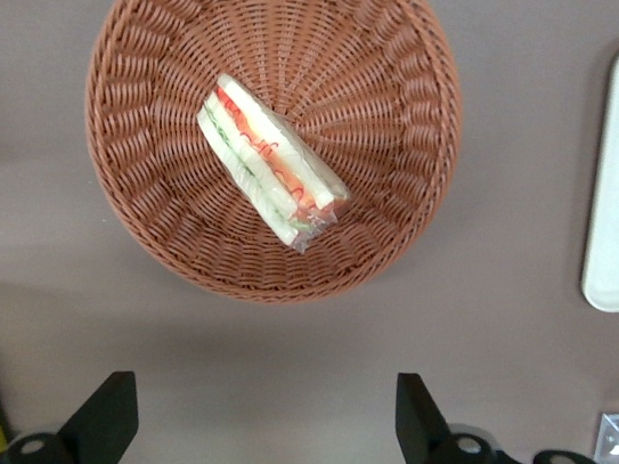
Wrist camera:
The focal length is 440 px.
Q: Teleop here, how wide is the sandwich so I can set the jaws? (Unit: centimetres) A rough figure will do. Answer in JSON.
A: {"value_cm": 6}
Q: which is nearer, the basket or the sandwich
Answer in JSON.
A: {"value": "sandwich"}
